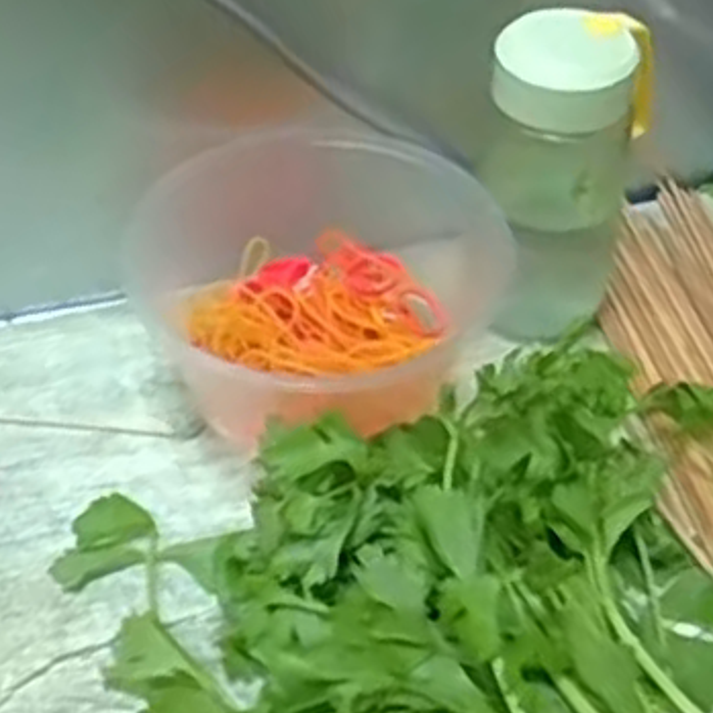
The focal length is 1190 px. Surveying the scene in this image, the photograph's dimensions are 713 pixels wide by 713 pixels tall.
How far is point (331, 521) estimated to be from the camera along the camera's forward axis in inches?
18.94

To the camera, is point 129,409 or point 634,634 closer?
point 634,634

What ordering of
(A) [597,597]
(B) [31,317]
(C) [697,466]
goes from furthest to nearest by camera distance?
(B) [31,317]
(C) [697,466]
(A) [597,597]

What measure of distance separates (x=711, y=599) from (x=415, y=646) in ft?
0.45

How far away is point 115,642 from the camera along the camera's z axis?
48.5 centimetres

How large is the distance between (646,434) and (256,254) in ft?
0.69

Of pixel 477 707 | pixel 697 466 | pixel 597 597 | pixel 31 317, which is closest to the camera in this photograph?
pixel 477 707

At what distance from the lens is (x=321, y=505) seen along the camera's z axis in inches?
19.01

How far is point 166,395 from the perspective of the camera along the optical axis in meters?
0.58

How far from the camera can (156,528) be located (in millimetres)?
525

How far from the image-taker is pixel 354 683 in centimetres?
42.8

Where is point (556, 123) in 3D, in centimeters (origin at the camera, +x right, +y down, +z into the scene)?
(8.8, -10.3, 52.4)

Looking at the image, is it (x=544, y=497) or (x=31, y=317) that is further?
(x=31, y=317)

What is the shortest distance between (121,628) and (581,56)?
0.31m

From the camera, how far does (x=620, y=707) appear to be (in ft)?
1.46

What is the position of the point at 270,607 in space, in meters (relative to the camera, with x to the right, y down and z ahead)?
(-0.034, 0.098, 0.475)

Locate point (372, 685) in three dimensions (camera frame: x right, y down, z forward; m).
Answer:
(0.006, 0.116, 0.430)

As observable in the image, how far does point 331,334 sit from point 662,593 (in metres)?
0.19

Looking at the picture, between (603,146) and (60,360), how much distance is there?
28.4cm

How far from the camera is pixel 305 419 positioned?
1.610 ft

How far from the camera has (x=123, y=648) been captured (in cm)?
48.3

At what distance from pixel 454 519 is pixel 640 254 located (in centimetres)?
27.1
